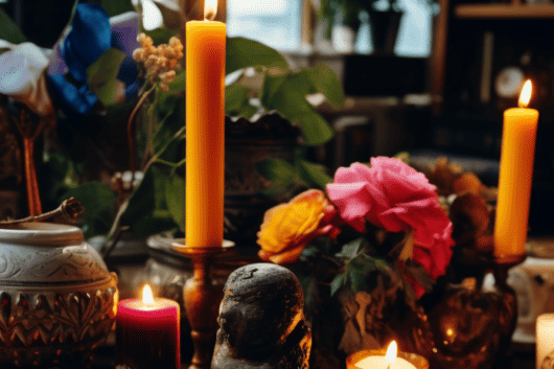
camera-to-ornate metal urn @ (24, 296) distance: 27.7 inches.
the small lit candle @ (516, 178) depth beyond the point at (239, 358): 4.8 inches.
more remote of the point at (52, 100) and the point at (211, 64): The point at (52, 100).
